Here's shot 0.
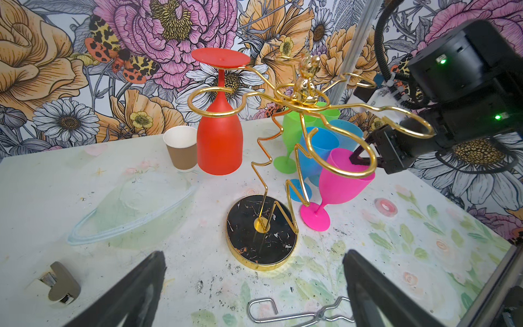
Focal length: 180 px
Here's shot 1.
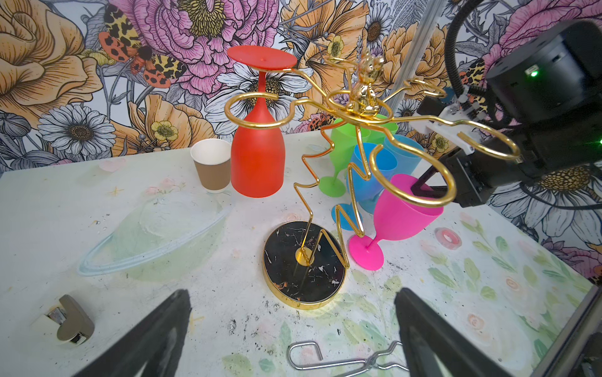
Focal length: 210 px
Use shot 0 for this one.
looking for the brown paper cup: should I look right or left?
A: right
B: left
B
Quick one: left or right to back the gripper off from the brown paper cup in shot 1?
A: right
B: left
A
